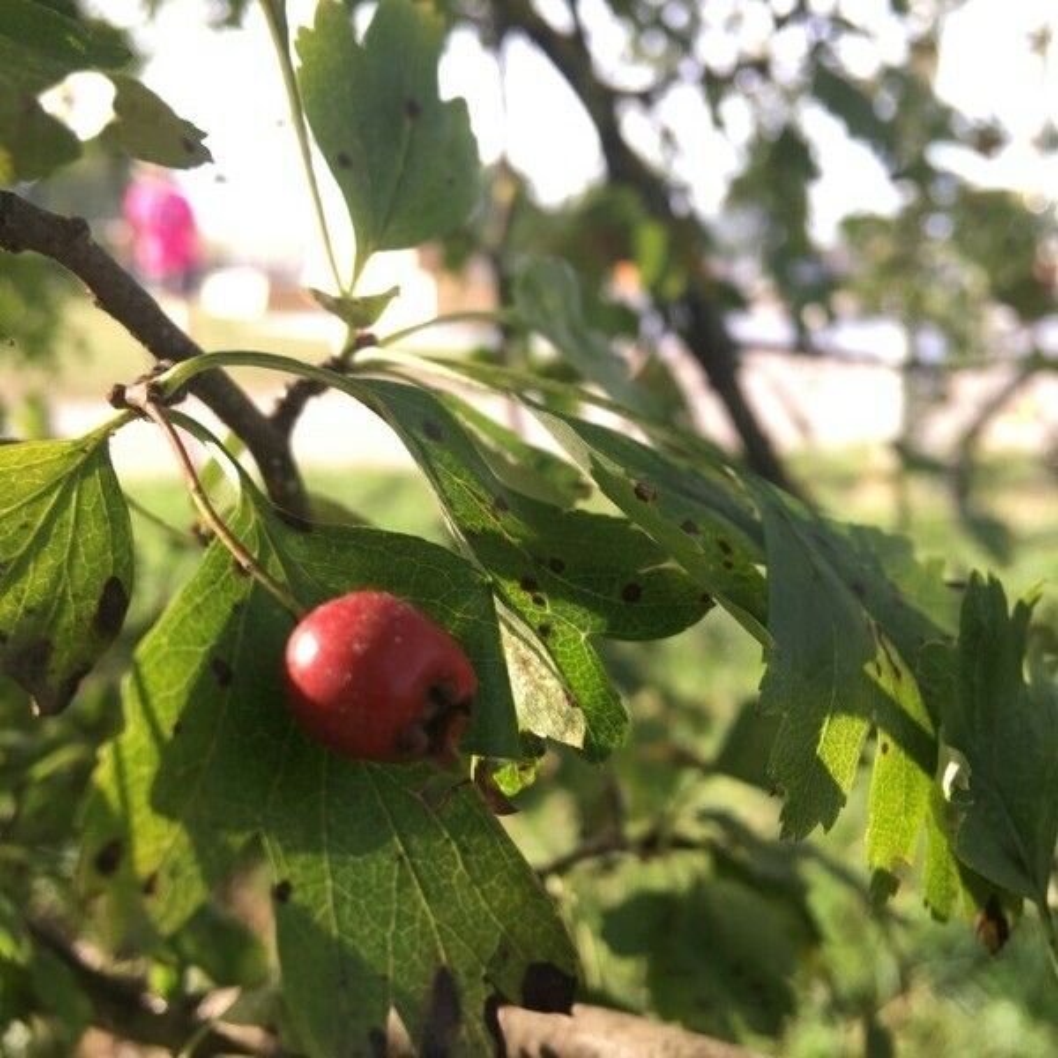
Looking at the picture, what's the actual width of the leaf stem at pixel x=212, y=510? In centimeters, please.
Approx. 0.1 cm.

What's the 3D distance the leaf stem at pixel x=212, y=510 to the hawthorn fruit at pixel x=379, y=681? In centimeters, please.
Approx. 1.6 cm.

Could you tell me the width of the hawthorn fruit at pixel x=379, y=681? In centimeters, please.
Approx. 1.1 cm.

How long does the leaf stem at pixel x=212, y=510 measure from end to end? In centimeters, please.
Approx. 1.5 cm.

